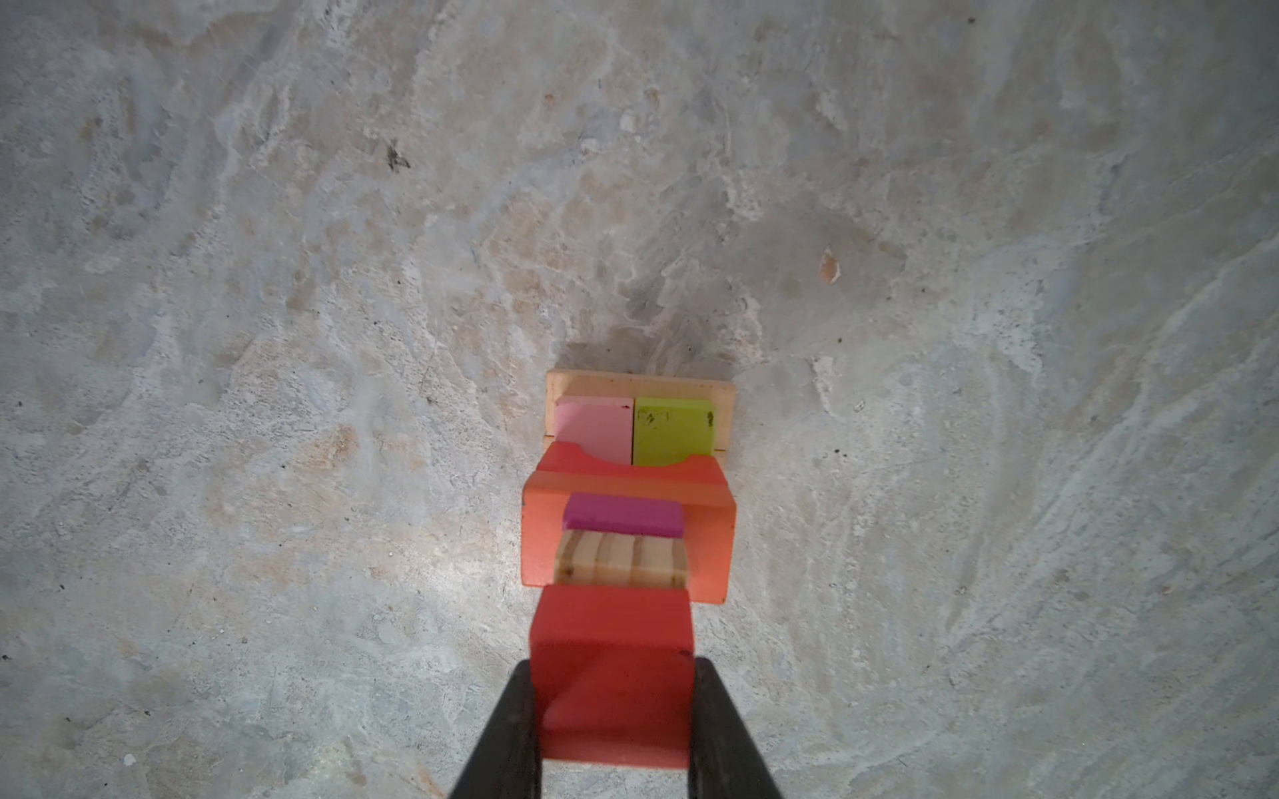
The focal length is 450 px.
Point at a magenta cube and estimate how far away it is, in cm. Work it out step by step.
Pixel: (623, 517)
Endpoints: (565, 510), (684, 520)
Span in the image = sqrt((684 - 565)^2 + (520 - 510)^2) = 119 px
True span: about 3.0 cm
Distance = focal length * true span / span in the image = 450 * 3.0 / 119 = 11.3 cm
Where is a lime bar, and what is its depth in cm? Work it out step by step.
Pixel: (672, 431)
Endpoints: (633, 431), (714, 433)
Span in the image = sqrt((714 - 633)^2 + (433 - 431)^2) = 81 px
True span: about 2.9 cm
Distance = focal length * true span / span in the image = 450 * 2.9 / 81 = 16.1 cm
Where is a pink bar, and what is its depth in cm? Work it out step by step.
Pixel: (593, 431)
Endpoints: (558, 429), (632, 431)
Span in the image = sqrt((632 - 558)^2 + (431 - 429)^2) = 74 px
True span: about 2.8 cm
Distance = focal length * true span / span in the image = 450 * 2.8 / 74 = 17.0 cm
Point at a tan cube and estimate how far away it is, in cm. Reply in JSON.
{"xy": [623, 559], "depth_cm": 10.0}
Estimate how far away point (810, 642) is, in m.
0.214
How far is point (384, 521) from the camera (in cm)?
21.4
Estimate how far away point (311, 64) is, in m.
0.172
